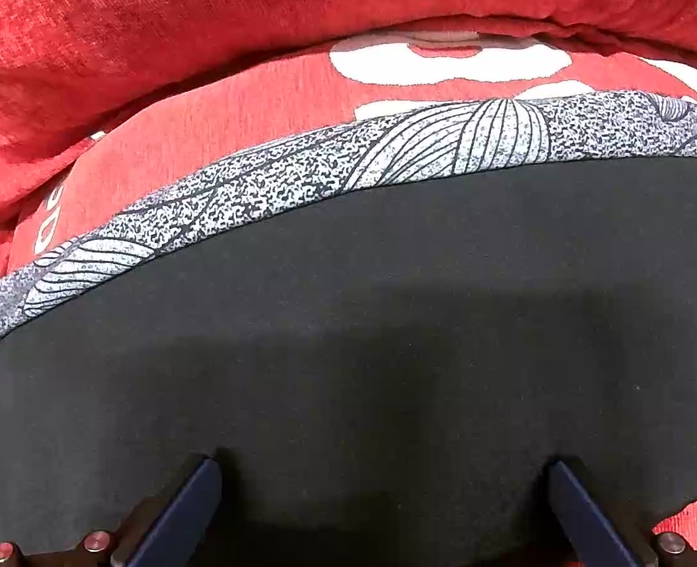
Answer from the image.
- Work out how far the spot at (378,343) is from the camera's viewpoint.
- Approximately 11.4 cm
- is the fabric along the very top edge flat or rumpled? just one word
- rumpled
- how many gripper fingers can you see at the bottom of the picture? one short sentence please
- there are two gripper fingers in view.
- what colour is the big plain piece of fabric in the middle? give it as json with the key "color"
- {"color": "black"}
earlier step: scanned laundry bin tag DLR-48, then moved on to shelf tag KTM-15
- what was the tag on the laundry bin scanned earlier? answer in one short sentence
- the laundry bin tag was DLR-48.
